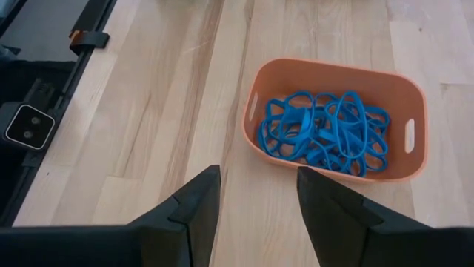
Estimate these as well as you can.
Query: aligned with the orange basket at 286,76 within 3.4 cm? (Y/N)
Result: N.
Query: What forward distance along the approach axis separates the fingertips from the orange basket at 286,76?
Result: The orange basket at 286,76 is 16.8 cm ahead.
